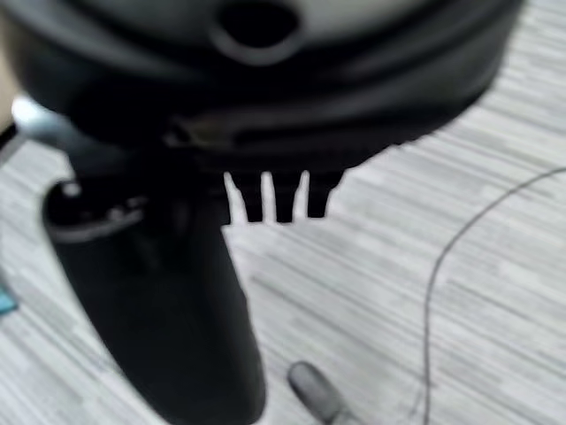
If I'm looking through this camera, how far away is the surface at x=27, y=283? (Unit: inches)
29.4in
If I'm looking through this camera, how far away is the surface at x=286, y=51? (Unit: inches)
1.7in
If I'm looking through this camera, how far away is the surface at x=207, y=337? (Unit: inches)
3.2in
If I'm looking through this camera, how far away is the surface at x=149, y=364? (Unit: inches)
3.1in
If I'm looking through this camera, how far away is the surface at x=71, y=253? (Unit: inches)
2.4in
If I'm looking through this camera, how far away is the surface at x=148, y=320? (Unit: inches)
2.9in
